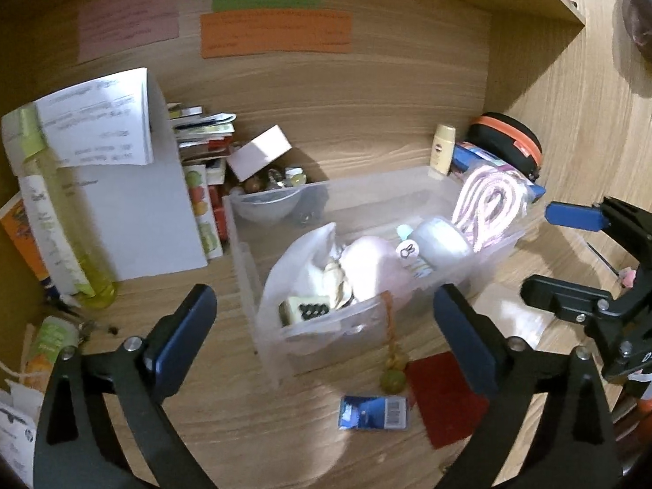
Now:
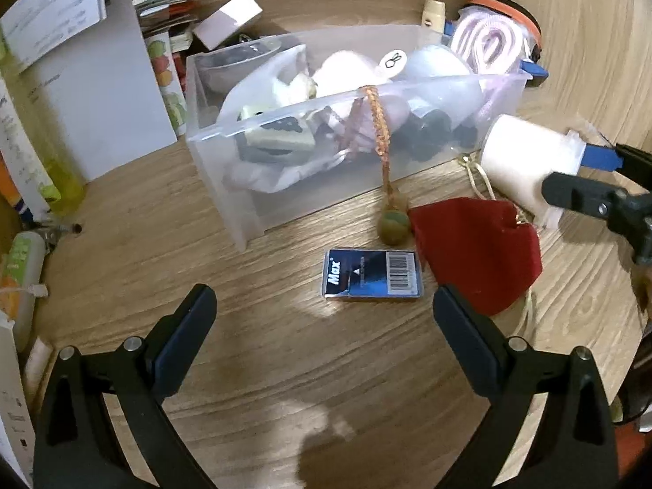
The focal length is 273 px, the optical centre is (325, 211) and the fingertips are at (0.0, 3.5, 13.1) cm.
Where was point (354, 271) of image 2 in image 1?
[362, 412]
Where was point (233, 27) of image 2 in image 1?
[264, 162]
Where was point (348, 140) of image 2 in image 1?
[365, 319]
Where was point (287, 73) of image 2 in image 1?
[319, 256]
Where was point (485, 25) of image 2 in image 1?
[490, 183]
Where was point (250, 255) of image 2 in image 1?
[282, 392]
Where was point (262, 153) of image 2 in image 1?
[303, 338]
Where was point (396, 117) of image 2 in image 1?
[403, 299]
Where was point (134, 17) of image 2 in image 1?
[176, 151]
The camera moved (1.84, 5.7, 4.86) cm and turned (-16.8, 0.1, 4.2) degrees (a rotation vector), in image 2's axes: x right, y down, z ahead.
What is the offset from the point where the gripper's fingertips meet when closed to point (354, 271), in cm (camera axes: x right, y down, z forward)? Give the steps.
Same point in image 1: (362, 412)
Lens distortion: too large to triangulate
Estimated depth ≈ 13.2 cm
Right of the camera = (x - centre x) × depth / focal length = (354 - 325) × 13.2 / 273 = 1.4 cm
Down from the camera = (y - centre y) × depth / focal length = (271 - 211) × 13.2 / 273 = 2.9 cm
From the fingertips = (right, down, depth) - fingertips = (1.4, 2.9, 13.2) - (0.0, 3.5, 13.1) = (1.4, -0.6, 0.1) cm
Is that point where the fingertips would close? yes
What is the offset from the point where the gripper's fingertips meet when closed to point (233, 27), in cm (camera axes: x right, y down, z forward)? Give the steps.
Same point in image 1: (264, 162)
Lens distortion: too large to triangulate
Estimated depth ≈ 22.7 cm
Right of the camera ≈ -9.6 cm
Down from the camera ≈ -19.3 cm
From the fingertips = (right, down, depth) - fingertips = (-9.6, -19.3, 22.7) - (0.0, 3.5, 13.1) = (-9.6, -22.8, 9.6) cm
Is that point where the fingertips would close? no
